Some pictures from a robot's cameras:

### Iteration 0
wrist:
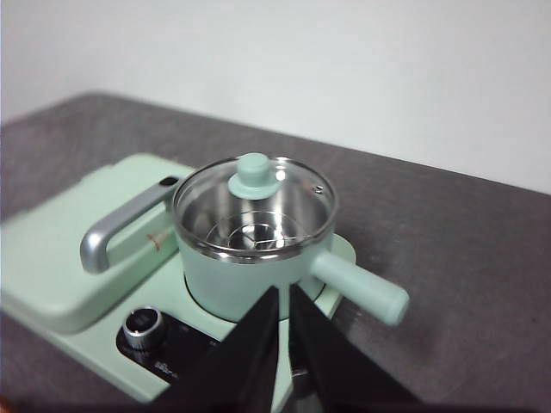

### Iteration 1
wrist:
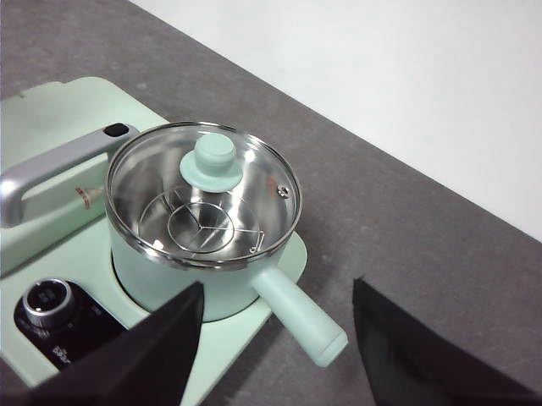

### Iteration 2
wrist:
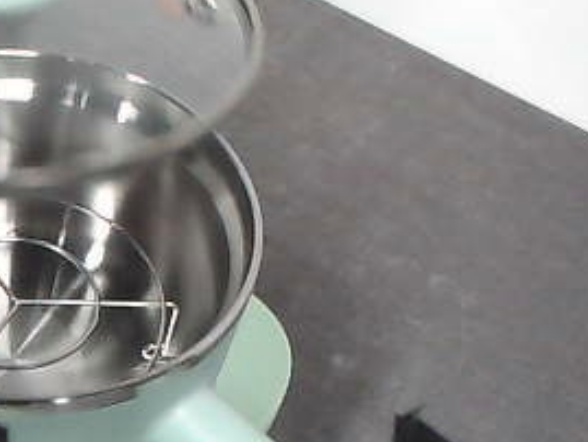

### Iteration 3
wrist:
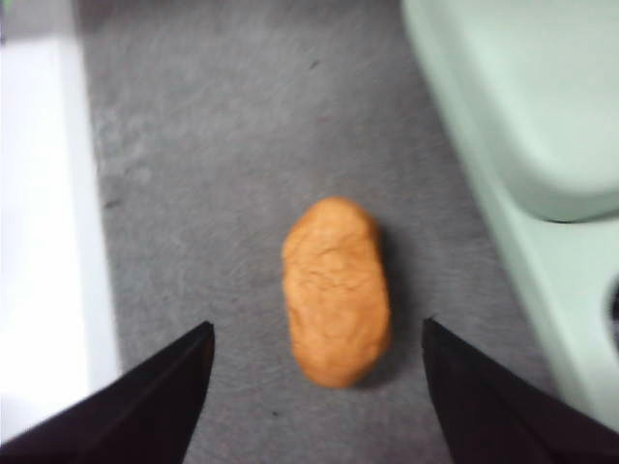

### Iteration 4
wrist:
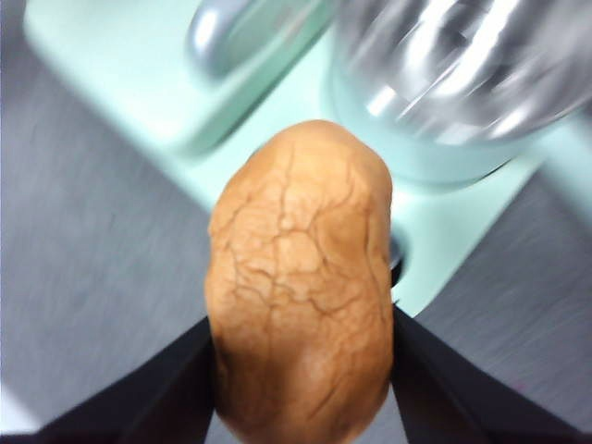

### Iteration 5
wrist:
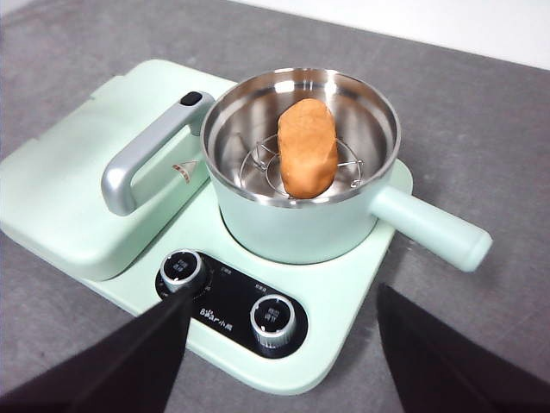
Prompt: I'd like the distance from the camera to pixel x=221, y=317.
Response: About 12.0 inches.

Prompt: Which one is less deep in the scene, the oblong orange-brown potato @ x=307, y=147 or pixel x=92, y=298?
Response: The oblong orange-brown potato @ x=307, y=147 is closest.

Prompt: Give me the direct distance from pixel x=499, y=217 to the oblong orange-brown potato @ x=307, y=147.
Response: About 9.9 inches.

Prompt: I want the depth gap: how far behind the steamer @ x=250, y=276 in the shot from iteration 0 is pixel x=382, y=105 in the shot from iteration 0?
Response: I'd say 14.9 inches.

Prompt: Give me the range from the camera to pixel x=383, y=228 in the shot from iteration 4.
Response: Its depth is about 4.1 inches.

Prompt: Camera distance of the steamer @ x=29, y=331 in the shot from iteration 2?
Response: Roughly 14.5 inches.

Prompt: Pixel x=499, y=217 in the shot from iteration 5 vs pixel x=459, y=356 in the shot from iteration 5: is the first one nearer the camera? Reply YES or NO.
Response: NO.

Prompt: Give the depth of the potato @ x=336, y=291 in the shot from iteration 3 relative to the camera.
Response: Roughly 8.0 inches.

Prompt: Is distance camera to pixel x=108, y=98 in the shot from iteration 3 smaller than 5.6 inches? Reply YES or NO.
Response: NO.

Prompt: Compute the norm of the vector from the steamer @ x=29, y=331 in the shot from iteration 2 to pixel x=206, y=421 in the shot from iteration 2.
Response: My estimate is 4.0 inches.

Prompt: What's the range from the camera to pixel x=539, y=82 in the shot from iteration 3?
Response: The depth is 7.0 inches.

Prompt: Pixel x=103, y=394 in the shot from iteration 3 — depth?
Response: The depth is 3.3 inches.

